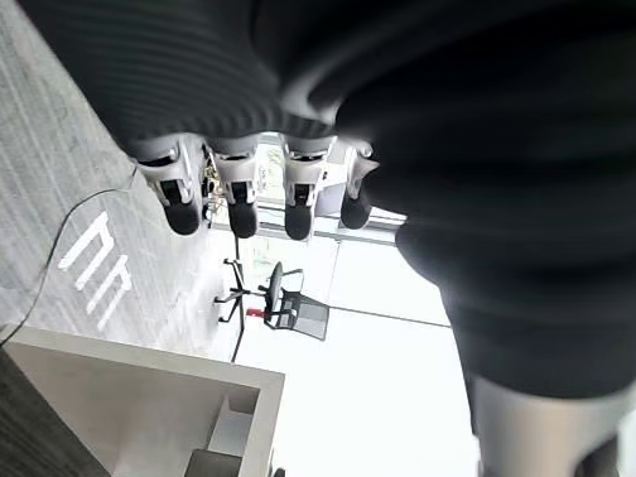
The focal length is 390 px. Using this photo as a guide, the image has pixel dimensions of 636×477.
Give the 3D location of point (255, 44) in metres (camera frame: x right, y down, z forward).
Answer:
(-0.010, -0.030, 0.064)

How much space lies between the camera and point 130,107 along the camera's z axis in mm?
85

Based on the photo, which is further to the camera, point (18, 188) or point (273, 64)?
point (18, 188)

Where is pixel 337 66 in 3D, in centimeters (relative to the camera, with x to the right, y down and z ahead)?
(0.3, -2.5, 5.9)

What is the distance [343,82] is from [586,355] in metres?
0.056

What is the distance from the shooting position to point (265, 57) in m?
0.066

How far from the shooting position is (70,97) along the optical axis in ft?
2.840

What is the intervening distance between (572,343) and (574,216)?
2.3 centimetres

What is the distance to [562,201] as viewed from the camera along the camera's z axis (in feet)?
0.168

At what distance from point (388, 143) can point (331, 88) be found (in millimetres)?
12

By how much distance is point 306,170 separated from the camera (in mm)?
159

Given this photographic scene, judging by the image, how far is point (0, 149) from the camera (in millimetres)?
730

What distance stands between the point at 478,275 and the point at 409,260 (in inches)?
0.53

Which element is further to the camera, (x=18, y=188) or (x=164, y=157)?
(x=18, y=188)

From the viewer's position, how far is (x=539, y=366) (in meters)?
0.065

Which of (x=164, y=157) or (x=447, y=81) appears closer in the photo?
(x=447, y=81)

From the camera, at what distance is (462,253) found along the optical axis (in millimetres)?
63

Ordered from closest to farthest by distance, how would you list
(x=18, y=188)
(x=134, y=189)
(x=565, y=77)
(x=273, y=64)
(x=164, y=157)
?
(x=565, y=77) → (x=273, y=64) → (x=164, y=157) → (x=18, y=188) → (x=134, y=189)

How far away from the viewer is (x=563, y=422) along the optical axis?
2.67 inches

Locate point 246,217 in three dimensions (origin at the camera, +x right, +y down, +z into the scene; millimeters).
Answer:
(-35, -10, 196)

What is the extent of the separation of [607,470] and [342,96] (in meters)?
0.082

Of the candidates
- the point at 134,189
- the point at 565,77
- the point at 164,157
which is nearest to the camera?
the point at 565,77
